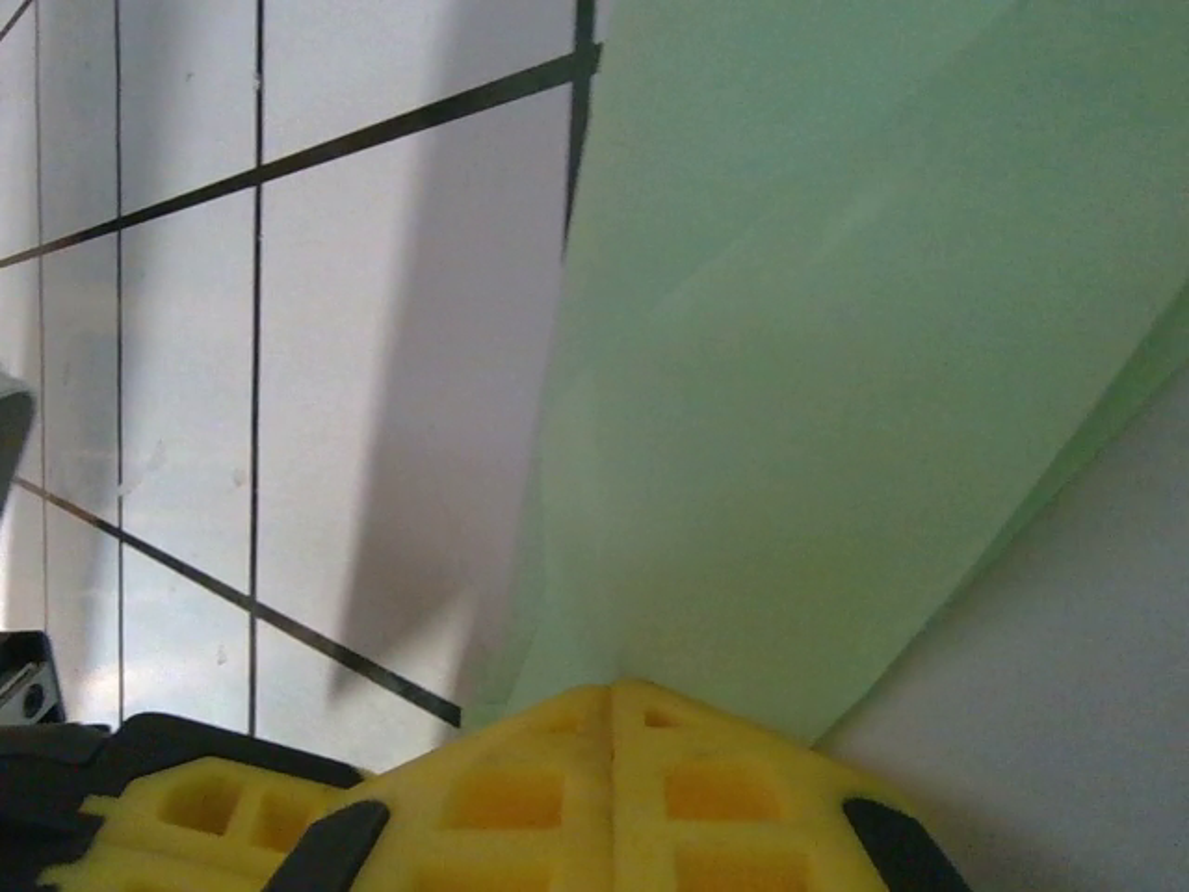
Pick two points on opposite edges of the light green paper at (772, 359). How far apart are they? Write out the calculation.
Physical size: about 6.9 cm
Edge pixels: (556, 348), (1162, 379)
Apparent size = sqrt((1162 - 556)^2 + (379 - 348)^2) = 607 px
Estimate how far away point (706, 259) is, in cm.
8.8
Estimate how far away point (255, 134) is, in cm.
16.6
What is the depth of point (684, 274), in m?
0.090
